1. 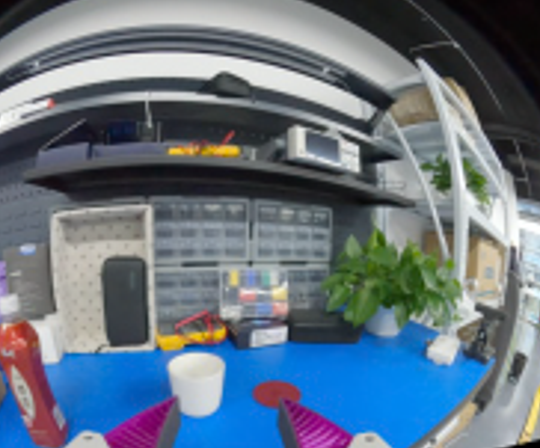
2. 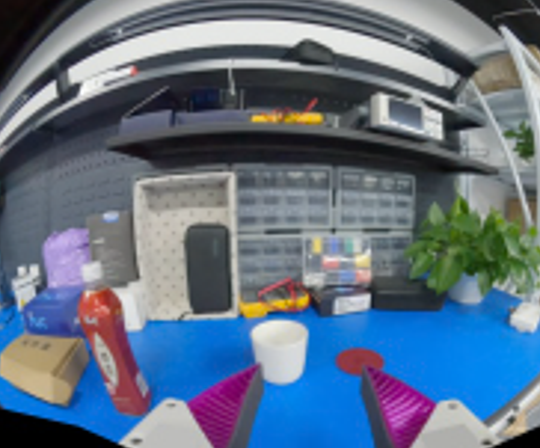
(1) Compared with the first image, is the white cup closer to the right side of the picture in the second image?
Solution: Yes
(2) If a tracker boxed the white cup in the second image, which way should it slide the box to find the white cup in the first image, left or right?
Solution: Left
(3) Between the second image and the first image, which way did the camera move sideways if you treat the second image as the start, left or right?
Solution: Right
